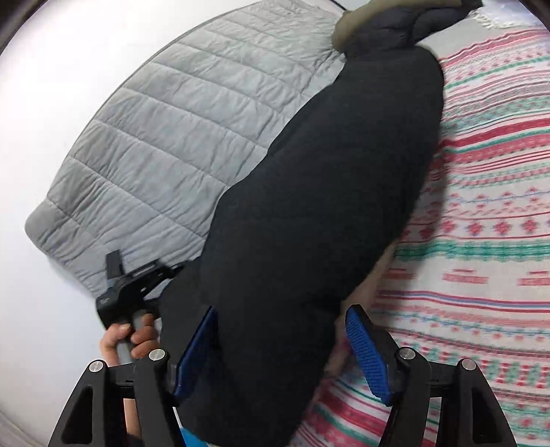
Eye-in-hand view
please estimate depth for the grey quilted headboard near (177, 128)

57.5 cm

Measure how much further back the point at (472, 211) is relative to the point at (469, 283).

2.5 cm

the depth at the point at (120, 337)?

24.7 cm

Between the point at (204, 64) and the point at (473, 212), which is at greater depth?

The point at (204, 64)

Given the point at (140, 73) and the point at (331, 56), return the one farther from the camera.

The point at (331, 56)

